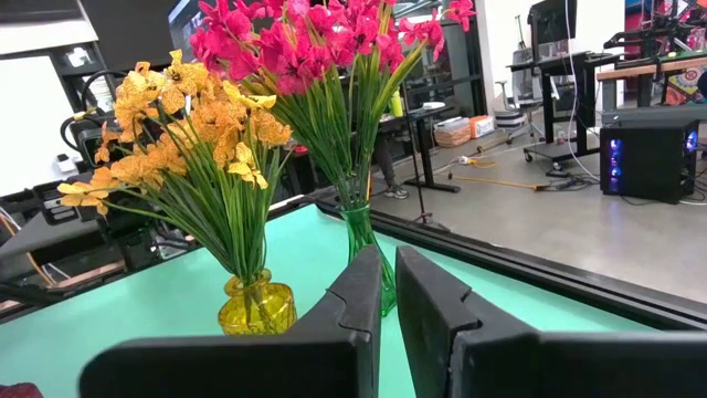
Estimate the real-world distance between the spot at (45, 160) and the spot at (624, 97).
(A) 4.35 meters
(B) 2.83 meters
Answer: A
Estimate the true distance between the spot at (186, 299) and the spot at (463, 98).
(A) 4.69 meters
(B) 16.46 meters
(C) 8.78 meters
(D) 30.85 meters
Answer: A
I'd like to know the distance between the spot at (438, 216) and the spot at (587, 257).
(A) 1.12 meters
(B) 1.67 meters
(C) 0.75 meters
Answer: A
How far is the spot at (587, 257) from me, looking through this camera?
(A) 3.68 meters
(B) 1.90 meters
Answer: B
